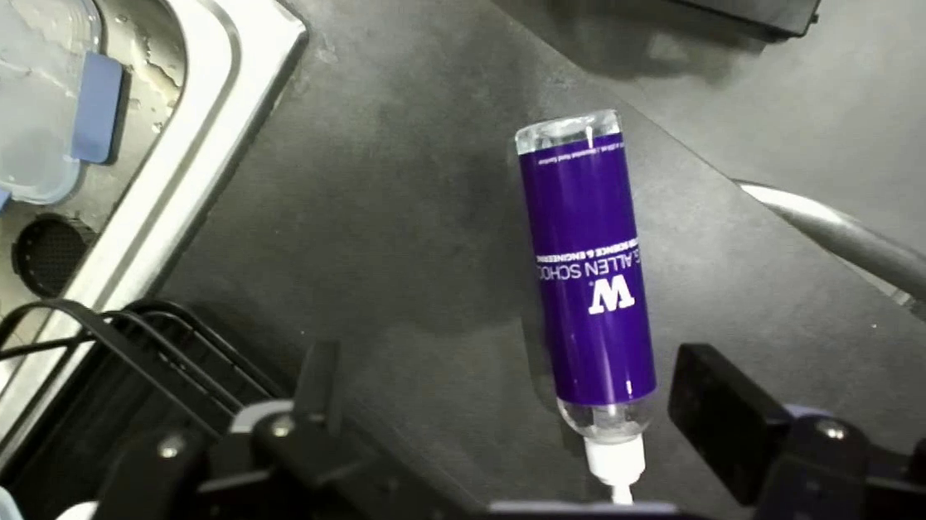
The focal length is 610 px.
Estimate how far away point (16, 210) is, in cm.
49.1
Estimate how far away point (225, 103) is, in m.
0.326
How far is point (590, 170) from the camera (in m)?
0.267
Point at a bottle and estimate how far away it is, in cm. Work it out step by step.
Location: (570, 147)
Opposite edges: (544, 318), (645, 302)
Size in pixels = √((645 - 544)² + (318 - 302)²) = 102 px
Physical size ≈ 4.6 cm
Distance from the camera = focal length · physical size / size in pixels = 610 · 4.6 / 102 = 27.5 cm
